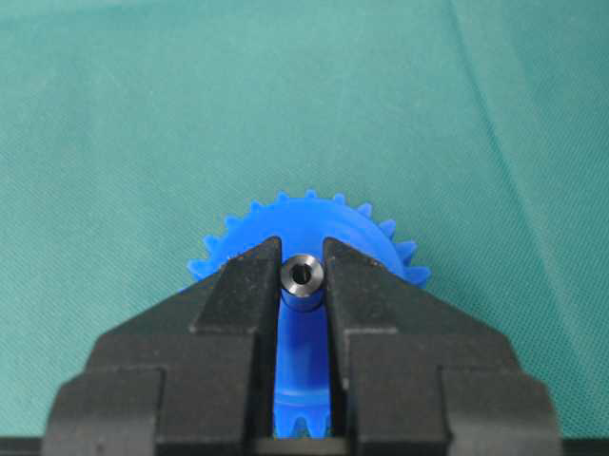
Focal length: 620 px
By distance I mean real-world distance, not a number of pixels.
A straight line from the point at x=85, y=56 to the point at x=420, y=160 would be 150 millimeters long.
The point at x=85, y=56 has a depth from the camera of 267 millimeters.
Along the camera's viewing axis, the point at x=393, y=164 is 241 millimeters out.
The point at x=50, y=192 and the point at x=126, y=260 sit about 44 millimeters from each other.
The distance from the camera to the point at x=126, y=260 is 228 millimeters.
